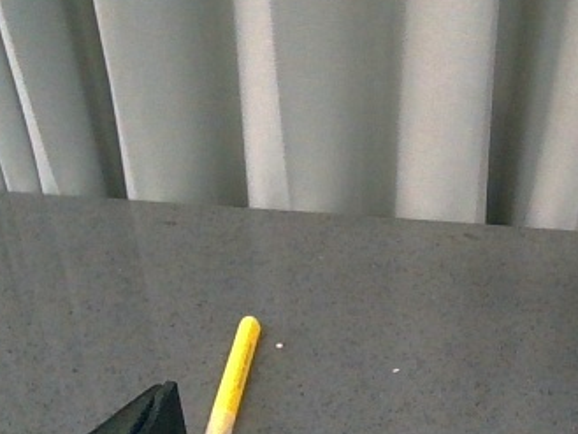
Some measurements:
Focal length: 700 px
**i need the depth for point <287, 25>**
About 604 millimetres

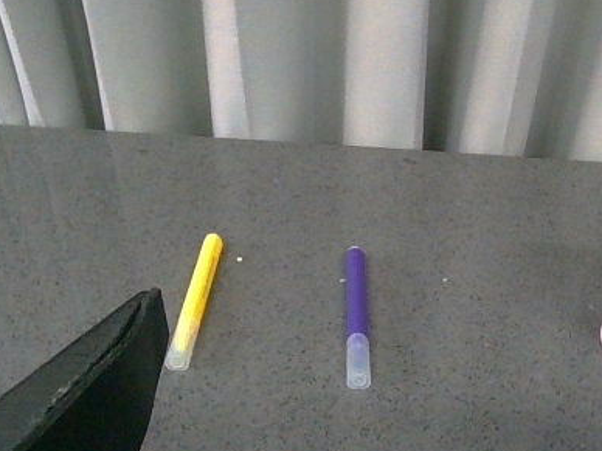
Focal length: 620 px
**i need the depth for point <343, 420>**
About 381 millimetres

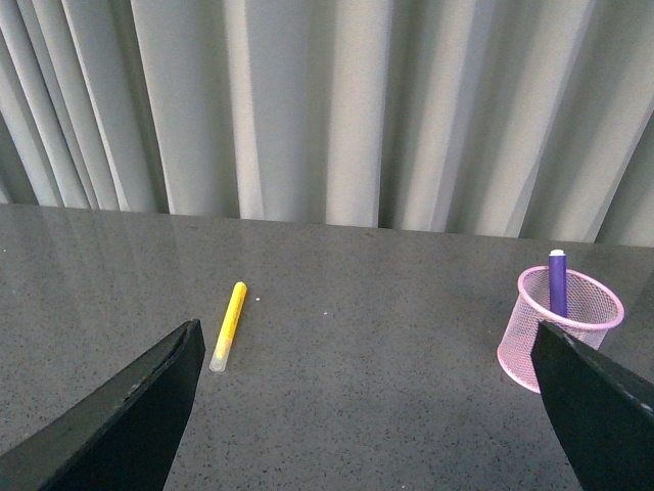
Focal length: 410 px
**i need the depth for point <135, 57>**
About 583 millimetres

